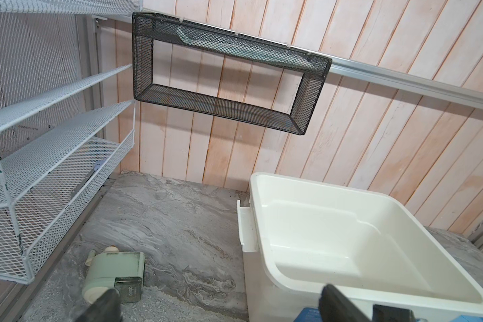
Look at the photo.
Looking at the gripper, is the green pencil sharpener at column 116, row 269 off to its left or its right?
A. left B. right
A

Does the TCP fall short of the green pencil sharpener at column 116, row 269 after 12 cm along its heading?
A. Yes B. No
A

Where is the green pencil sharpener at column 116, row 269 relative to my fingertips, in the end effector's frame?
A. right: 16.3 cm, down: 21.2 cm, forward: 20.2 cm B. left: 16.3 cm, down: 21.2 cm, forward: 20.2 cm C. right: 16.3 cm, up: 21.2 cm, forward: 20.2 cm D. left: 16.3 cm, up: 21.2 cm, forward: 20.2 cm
B

